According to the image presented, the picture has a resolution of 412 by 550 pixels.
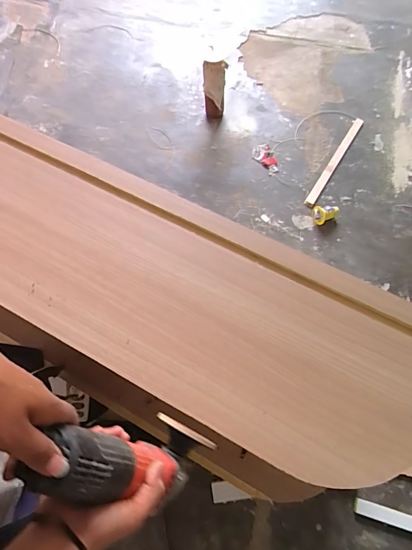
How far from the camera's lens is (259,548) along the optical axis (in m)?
1.027

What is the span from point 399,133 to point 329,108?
1.137 feet

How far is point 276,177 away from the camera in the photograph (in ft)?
4.991

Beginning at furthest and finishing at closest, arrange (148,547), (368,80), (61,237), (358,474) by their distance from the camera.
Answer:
(368,80) → (148,547) → (61,237) → (358,474)

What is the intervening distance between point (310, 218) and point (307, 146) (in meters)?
0.395

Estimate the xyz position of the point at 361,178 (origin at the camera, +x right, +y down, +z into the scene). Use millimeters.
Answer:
(692, -428, 1549)

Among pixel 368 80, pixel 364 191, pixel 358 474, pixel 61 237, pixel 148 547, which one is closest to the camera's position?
pixel 358 474

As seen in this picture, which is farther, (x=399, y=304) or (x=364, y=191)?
(x=364, y=191)

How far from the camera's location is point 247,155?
155.5 cm

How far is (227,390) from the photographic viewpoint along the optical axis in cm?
52.2

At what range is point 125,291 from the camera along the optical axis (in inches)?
22.90

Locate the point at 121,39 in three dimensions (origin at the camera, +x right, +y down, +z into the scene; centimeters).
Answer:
(-44.6, -124.4, 184.3)

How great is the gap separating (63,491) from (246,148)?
1.527 m

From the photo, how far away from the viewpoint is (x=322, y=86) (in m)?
1.785

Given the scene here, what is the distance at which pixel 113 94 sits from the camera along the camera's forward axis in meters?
1.658

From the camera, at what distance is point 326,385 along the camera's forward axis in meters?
0.524

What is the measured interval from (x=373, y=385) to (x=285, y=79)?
67.57 inches

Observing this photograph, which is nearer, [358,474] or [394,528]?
[358,474]

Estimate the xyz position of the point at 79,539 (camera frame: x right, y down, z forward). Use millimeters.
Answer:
(-111, 232, 305)

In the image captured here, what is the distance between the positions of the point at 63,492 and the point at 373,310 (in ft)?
1.648

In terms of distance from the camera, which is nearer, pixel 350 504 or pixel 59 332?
pixel 59 332

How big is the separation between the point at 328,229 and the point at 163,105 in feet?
3.211

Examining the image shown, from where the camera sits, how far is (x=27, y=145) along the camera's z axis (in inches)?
27.51
